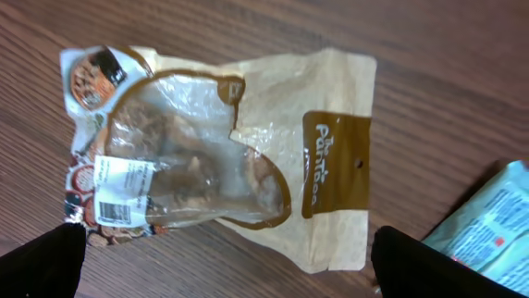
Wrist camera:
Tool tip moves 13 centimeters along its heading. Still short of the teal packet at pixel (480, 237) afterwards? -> Nope
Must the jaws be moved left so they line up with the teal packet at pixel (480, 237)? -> Nope
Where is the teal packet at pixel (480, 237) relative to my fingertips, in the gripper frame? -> 16.7 centimeters right, then 7.6 centimeters down, then 8.0 centimeters forward
